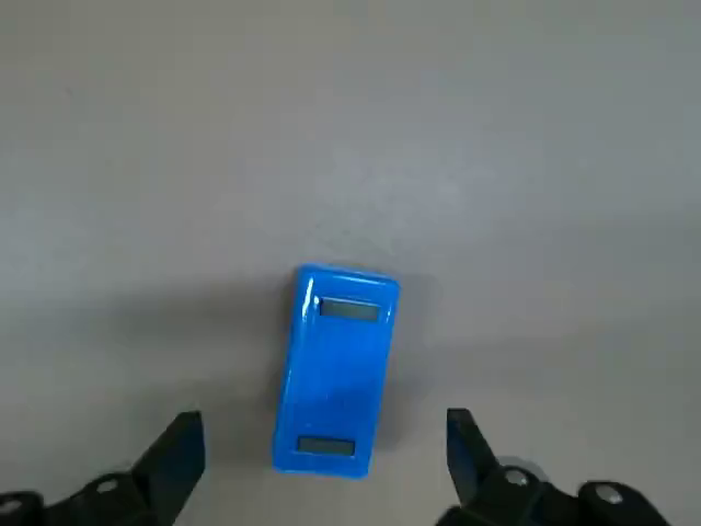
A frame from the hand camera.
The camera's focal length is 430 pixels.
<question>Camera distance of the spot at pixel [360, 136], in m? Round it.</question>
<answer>0.25 m.</answer>
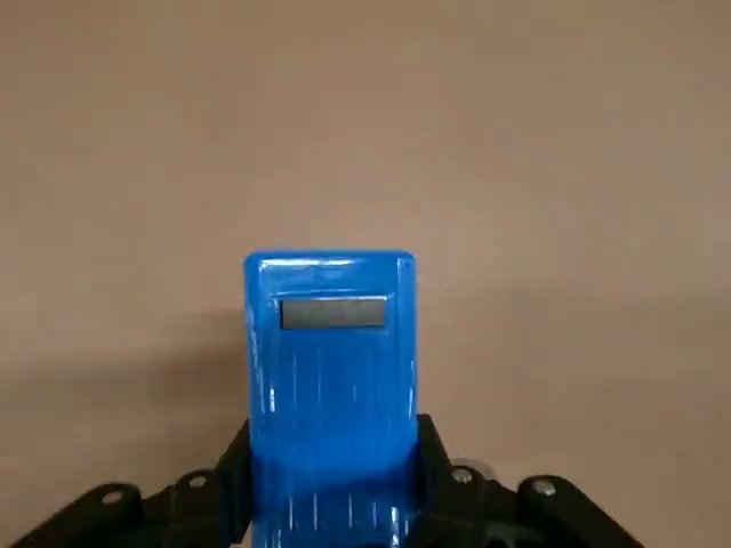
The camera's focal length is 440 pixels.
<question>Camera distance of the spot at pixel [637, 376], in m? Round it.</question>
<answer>0.30 m.</answer>
